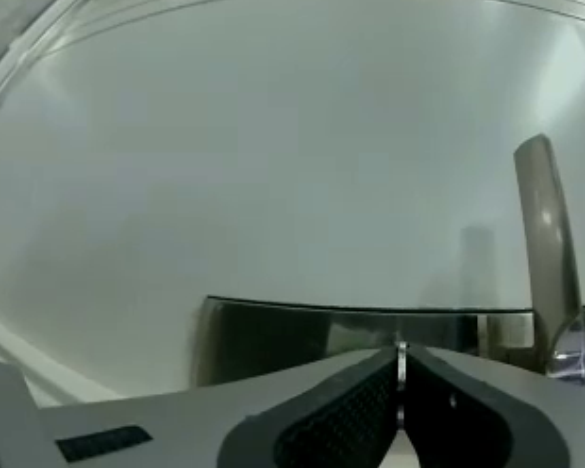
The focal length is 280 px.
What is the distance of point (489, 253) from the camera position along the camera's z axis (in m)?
0.16

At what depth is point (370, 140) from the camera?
220 millimetres

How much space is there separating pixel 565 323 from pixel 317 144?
0.21 m

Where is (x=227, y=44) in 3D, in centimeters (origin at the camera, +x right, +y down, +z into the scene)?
(-9.4, -23.0, 32.7)

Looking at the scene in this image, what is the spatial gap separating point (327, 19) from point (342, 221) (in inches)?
10.82

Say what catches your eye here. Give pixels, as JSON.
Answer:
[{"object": "key", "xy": [399, 355]}]

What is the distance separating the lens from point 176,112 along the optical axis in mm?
298

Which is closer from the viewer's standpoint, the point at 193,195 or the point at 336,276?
the point at 336,276

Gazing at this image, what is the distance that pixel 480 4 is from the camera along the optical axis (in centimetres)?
25.8

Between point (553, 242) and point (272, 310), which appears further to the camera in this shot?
point (272, 310)

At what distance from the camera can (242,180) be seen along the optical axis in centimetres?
23.9

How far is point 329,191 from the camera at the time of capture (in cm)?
21.3

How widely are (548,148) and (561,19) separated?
0.36 m

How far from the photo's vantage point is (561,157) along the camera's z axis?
0.537 ft

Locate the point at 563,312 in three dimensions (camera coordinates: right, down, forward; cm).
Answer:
(11.5, 3.9, 8.7)

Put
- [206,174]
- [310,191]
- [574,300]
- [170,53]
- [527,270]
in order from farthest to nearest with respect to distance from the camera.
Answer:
[170,53] > [206,174] > [310,191] > [527,270] > [574,300]

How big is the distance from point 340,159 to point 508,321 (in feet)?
0.56

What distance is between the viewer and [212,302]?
0.675ft
